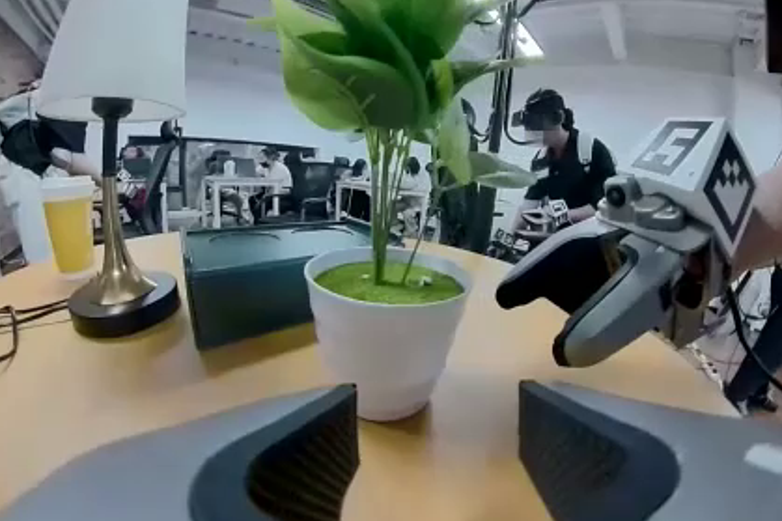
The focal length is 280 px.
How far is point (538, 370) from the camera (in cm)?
24.8
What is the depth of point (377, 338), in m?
0.14
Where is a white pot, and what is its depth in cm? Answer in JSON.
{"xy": [391, 350], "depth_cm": 14.6}
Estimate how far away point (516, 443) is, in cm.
16.2
